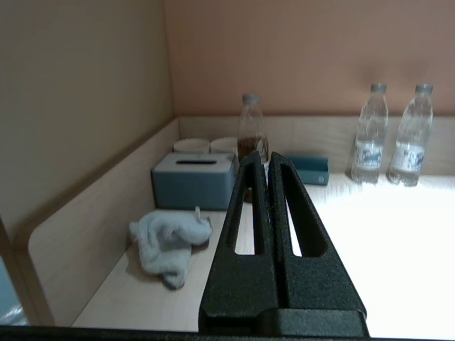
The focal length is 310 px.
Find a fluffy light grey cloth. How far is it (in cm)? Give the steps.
Position in the image: (168, 231)
Edges: (146, 272), (180, 211)
Apparent span = √((180 - 146)² + (272 - 211)²) = 70 px
True span ≈ 10.6 cm
Distance from the camera = focal length × true span / apparent span = 310 × 10.6 / 70 = 46.9 cm
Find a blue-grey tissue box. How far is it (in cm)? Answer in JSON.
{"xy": [193, 176], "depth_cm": 60.4}
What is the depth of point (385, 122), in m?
0.676
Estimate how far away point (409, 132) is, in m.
0.675
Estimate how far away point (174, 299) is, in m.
0.426
